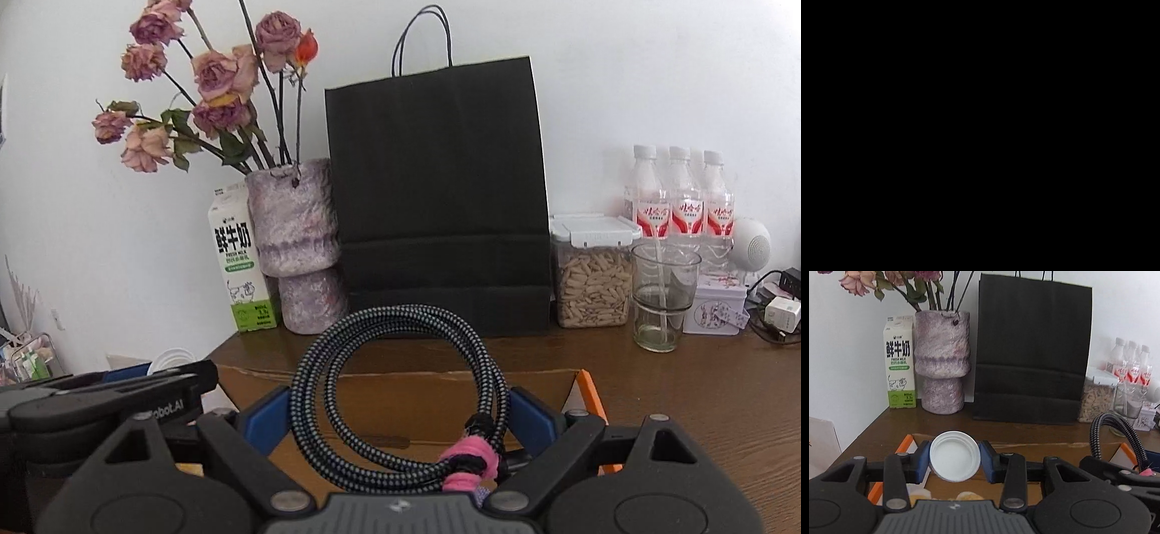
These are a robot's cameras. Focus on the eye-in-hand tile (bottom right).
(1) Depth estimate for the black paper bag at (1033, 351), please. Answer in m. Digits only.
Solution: 0.399
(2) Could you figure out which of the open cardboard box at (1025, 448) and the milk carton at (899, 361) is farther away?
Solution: milk carton
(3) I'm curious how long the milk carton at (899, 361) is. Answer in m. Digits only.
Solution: 0.239
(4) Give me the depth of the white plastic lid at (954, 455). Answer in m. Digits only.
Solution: 0.140
